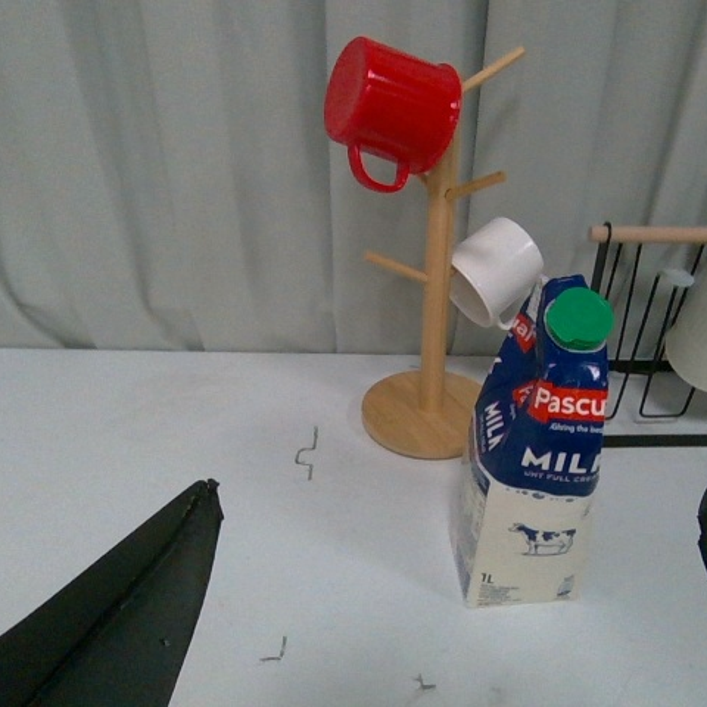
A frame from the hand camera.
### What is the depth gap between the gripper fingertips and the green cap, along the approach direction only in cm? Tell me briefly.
17.5 cm in the pointing direction.

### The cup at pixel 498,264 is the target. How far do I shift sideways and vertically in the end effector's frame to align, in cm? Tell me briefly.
You'd move 7.4 cm right and 9.6 cm down.

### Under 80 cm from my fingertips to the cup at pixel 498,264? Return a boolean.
True

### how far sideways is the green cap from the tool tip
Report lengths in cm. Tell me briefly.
Probably 7.9 cm right.

